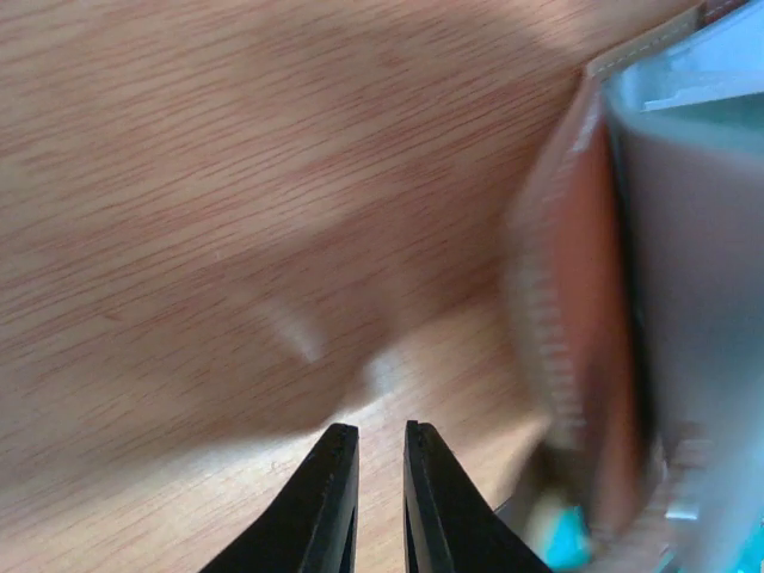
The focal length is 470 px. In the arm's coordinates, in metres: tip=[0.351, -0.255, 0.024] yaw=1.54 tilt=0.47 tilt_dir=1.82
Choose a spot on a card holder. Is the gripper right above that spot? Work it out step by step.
Card holder: pixel (598, 313)
Going straight down, the gripper lands at: (357, 416)
Gap right in the image: about 0.048 m
Gap up in the image: about 0.024 m
Image right, in the arm's axes = (cos(yaw), sin(yaw)) = (cos(1.54), sin(1.54)) = (0.031, 1.000)
Image up, in the arm's axes = (-sin(yaw), cos(yaw)) = (-1.000, 0.031)
Move = gap right * image right + gap up * image up = 0.048 * (0.031, 1.000) + 0.024 * (-1.000, 0.031) = (-0.023, 0.049) m
Target = tip + move = (0.351, -0.255) + (-0.023, 0.049) = (0.328, -0.206) m
Distance to move = sqrt((-0.023)^2 + 0.049^2) = 0.054 m
Lined up (within 0.02 m)? 0.054 >= 0.02, so no
